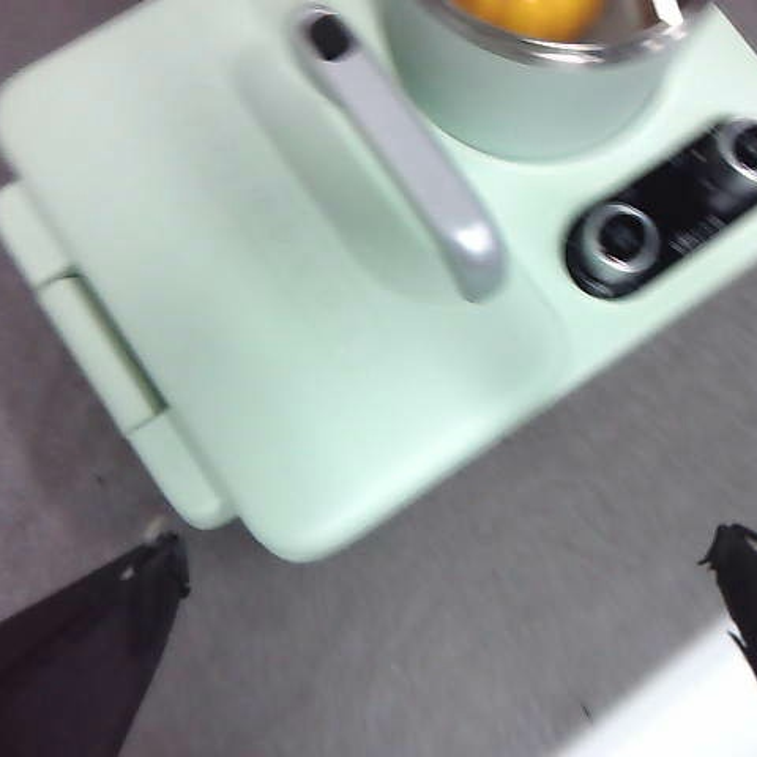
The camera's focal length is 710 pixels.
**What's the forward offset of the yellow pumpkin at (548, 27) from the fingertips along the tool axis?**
8.9 inches from the fingertips.

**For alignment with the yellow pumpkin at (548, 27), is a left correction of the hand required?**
nope

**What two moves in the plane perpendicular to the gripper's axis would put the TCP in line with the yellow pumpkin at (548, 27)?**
Move 1.5 inches to the right and 4.1 inches up.

